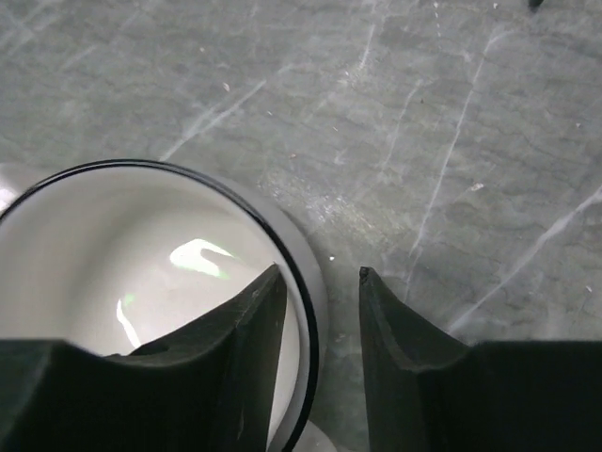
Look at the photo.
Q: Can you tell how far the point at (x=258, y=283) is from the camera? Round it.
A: 0.12 metres.
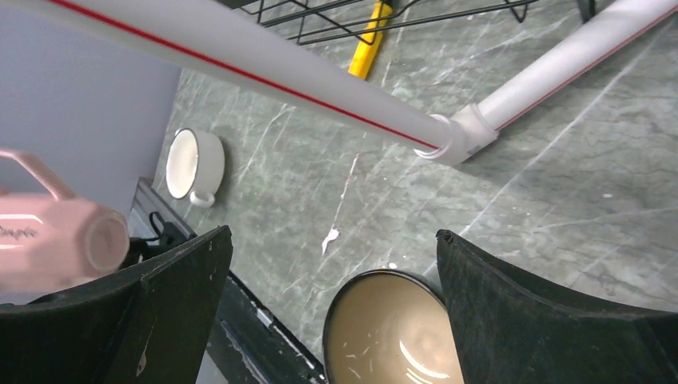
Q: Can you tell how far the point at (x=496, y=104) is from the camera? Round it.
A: 0.25 metres.
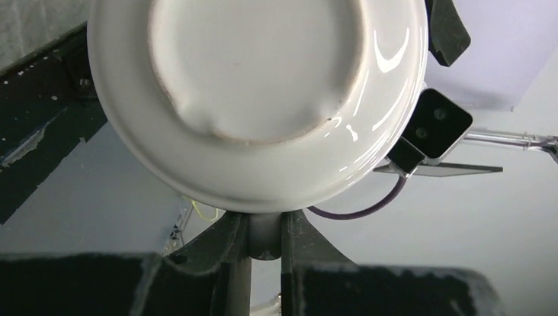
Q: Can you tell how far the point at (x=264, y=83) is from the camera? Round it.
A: 0.09 metres.
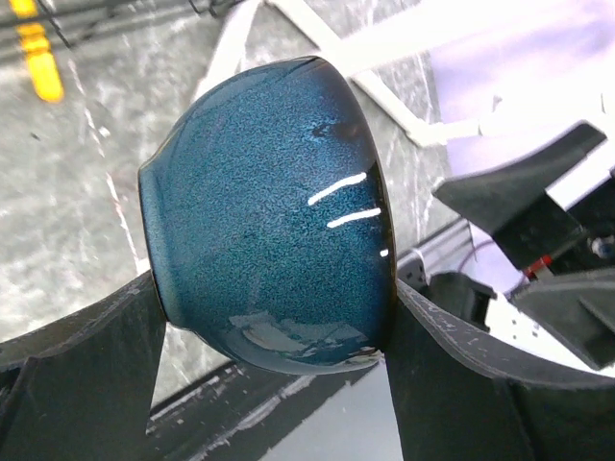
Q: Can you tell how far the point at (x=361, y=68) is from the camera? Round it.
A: 0.27 metres.
